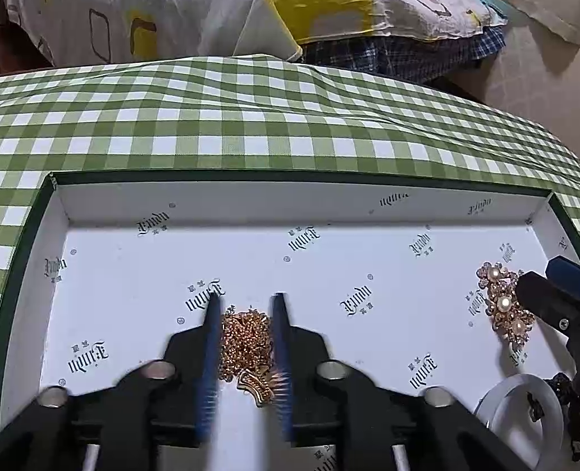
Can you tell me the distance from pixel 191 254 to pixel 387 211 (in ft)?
0.355

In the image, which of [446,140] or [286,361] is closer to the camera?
[286,361]

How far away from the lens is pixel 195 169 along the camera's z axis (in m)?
0.152

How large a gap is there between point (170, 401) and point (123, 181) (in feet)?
0.362

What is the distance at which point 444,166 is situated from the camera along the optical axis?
23.3 cm

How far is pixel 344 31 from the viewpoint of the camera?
409mm

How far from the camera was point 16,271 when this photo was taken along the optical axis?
0.333 feet

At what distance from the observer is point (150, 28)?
0.412 m

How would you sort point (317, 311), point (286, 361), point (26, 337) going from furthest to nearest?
point (317, 311) > point (26, 337) > point (286, 361)

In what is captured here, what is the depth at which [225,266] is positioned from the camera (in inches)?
6.29

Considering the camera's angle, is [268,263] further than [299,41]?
No

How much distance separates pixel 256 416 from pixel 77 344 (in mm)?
80

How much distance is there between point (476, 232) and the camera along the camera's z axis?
0.691 ft

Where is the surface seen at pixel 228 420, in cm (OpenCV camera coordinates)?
(-2.2, 7.2, 11.9)

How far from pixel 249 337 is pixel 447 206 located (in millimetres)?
141

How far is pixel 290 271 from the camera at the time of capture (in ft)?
0.544

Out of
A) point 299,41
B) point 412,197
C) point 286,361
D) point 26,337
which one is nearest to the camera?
point 286,361

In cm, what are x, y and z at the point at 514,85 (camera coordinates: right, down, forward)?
(106.6, -66.6, 124.6)

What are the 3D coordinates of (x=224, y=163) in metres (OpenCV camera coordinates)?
(-0.039, -0.043, 0.201)

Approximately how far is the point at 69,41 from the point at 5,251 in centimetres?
80.1

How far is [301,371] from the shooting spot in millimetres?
78

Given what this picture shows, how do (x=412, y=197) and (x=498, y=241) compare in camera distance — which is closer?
(x=412, y=197)

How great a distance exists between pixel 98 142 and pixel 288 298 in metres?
0.152
